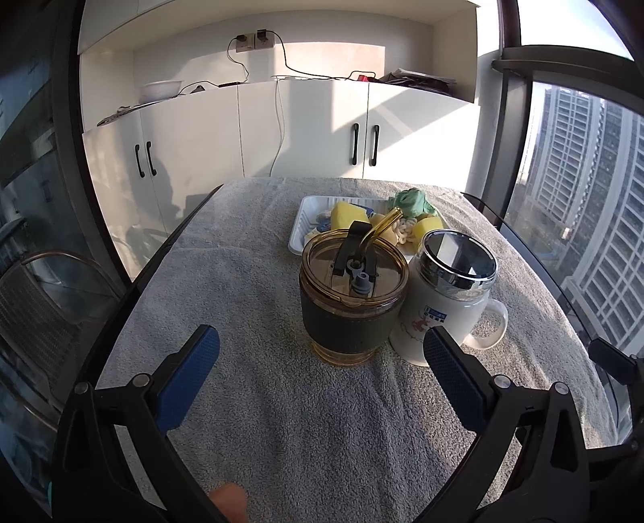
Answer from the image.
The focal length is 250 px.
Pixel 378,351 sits 24.4cm from the camera.
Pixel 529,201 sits 64.4cm from the camera.
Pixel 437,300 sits 18.2cm from the camera.
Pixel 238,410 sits 18.8cm from the camera.
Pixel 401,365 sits 23.1cm from the camera.
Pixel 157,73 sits 78.2cm from the camera.
